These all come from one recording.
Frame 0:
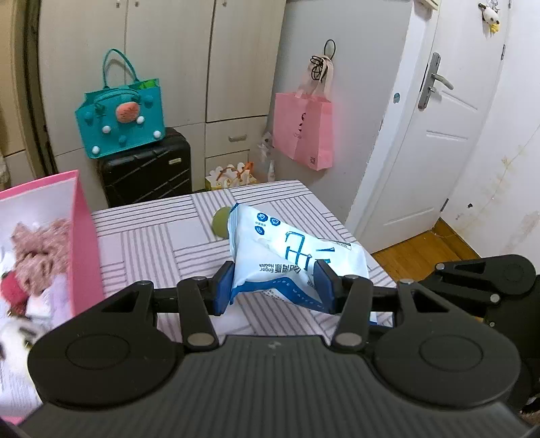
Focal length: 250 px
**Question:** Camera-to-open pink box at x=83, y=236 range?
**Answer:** About 223 millimeters

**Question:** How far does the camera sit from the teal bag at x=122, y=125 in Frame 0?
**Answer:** About 692 millimeters

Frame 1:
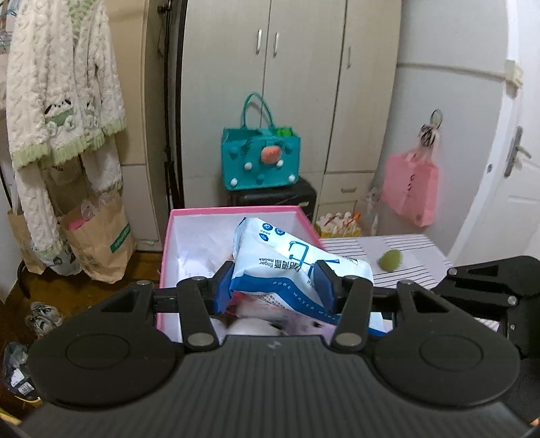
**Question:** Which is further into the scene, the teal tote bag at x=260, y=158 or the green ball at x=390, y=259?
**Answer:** The teal tote bag

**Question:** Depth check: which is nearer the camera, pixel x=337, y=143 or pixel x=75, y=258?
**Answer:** Pixel x=75, y=258

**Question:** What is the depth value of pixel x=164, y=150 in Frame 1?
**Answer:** About 1230 millimeters

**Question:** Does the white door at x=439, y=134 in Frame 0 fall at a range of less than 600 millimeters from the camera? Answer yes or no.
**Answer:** No

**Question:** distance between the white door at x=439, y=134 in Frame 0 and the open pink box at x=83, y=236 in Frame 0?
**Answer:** About 1208 millimeters

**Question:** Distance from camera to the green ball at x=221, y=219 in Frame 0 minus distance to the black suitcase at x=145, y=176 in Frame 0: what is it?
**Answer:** About -466 millimeters

